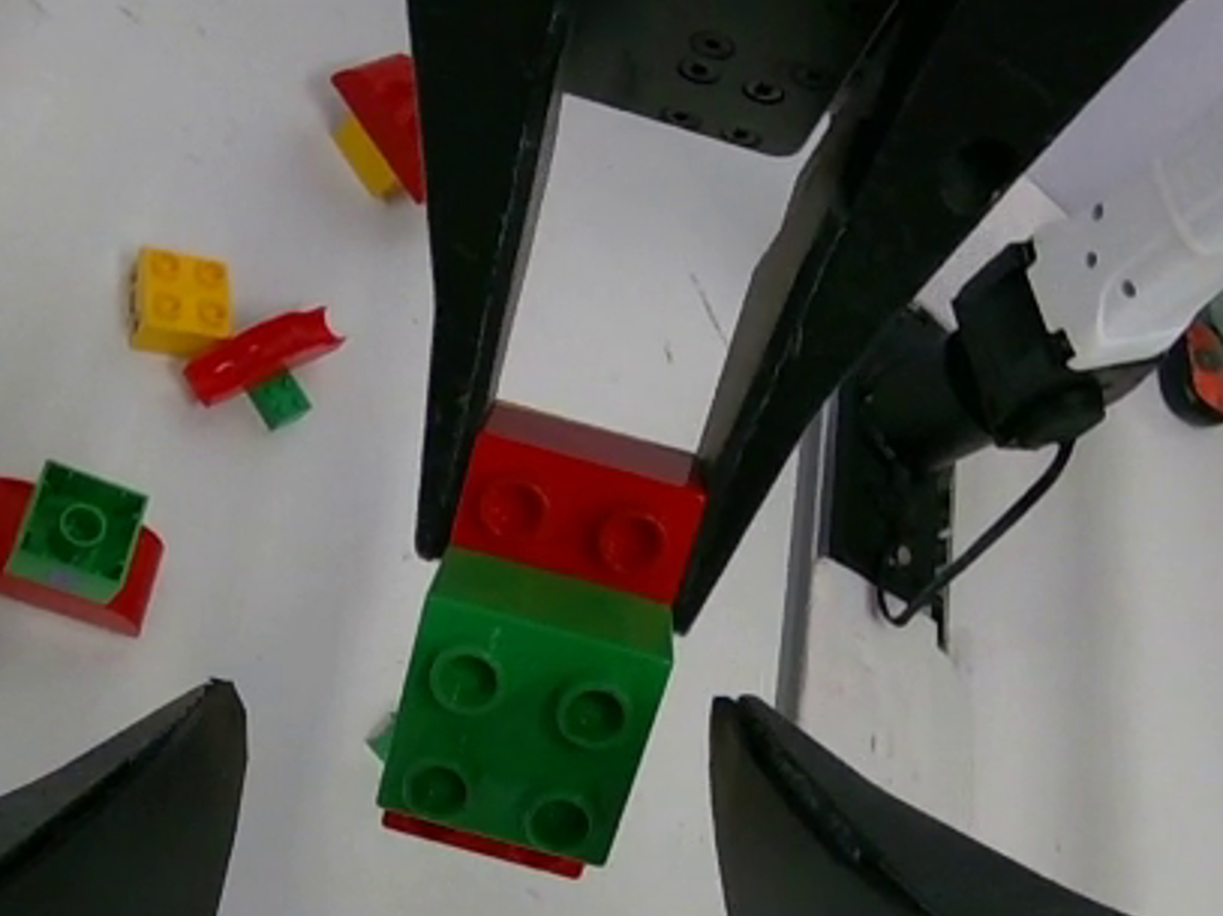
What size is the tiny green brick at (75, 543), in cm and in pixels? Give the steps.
Actual span ≈ 3.6 cm
Endpoints: (60, 590), (97, 479)
Apparent span = √((97 - 60)² + (590 - 479)²) = 117 px
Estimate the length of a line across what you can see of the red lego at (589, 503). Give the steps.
Actual span ≈ 3.1 cm
Endpoints: (471, 471), (696, 533)
Apparent span = √((696 - 471)² + (533 - 471)²) = 233 px
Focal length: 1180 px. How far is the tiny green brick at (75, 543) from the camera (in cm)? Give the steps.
Distance from the camera = focal length · actual span / apparent span = 1180 · 3.6 / 117 = 36.3 cm
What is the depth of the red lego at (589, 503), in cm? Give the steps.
Distance from the camera = focal length · actual span / apparent span = 1180 · 3.1 / 233 = 15.7 cm
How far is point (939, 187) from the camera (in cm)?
12.9
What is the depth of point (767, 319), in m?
0.153
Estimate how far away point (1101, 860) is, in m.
0.657
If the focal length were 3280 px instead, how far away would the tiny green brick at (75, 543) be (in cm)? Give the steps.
Distance from the camera = focal length · actual span / apparent span = 3280 · 3.6 / 117 = 100.9 cm
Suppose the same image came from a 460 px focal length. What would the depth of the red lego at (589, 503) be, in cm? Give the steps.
Distance from the camera = focal length · actual span / apparent span = 460 · 3.1 / 233 = 6.1 cm
